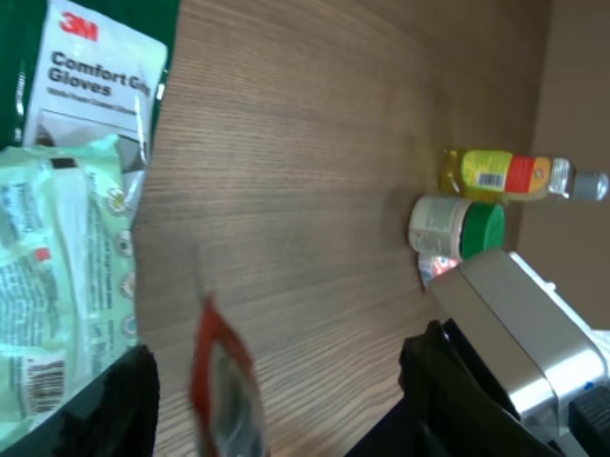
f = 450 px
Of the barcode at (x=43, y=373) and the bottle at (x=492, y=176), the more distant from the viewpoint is the bottle.
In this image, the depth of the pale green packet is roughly 164 mm.
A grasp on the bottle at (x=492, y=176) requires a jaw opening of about 48 mm.
